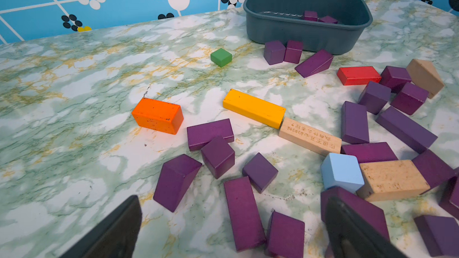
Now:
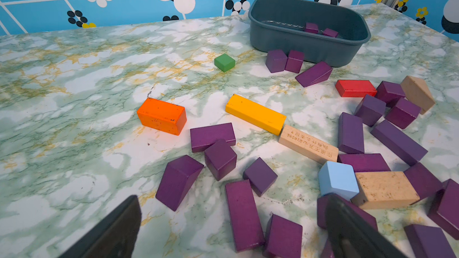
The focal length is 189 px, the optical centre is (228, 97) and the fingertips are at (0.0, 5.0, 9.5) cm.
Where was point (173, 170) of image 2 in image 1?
[169, 171]
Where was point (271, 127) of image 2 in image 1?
[271, 121]
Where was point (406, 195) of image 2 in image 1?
[415, 185]
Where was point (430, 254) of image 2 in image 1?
[443, 246]
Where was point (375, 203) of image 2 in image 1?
[382, 195]
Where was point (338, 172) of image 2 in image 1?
[341, 164]
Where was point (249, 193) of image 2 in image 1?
[248, 190]
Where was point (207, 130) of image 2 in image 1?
[204, 127]
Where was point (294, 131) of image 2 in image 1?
[294, 123]
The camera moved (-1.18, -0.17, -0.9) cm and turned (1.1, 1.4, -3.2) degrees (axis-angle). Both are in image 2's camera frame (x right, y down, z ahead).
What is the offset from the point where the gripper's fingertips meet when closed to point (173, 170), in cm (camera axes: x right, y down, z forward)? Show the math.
Match in image 1: (169, 171)
Lens distortion: small
With the camera's turn undone = (169, 171) rotated by (-1.1, -1.4, 3.2) degrees = (159, 172)
Parallax in x = 159 - 173 = -14 px
Pixels from centre = 159 - 228 = -69 px
Depth = (focal length * move right - pixels from centre * move ahead) / parallax = (189 * (-1.18) - (-69) * (-0.9)) / (-14) = (-223.02 - 62.1) / (-14) = -285.12 / (-14) = 20.4 cm
Right of the camera: about -6.0 cm
Down from the camera: about 7.4 cm
Offset = (right, down, depth) - fingertips = (-6.0, 7.4, 20.4) - (0.0, 5.0, 9.5) = (-6.0, 2.4, 10.9) cm
Is that point where the fingertips would close? no
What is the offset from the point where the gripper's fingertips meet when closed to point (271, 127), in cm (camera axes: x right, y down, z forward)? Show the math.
Match in image 1: (271, 121)
Lens distortion: small
With the camera's turn undone = (271, 121) rotated by (-1.1, -1.4, 3.2) degrees = (265, 127)
Parallax in x = 265 - 271 = -6 px, too small to triangulate
Estimated depth: about 27.5 cm
Right of the camera: about 6.3 cm
Down from the camera: about 4.0 cm
Offset = (right, down, depth) - fingertips = (6.3, 4.0, 27.5) - (0.0, 5.0, 9.5) = (6.3, -1.0, 18.0) cm
Is that point where the fingertips would close? no
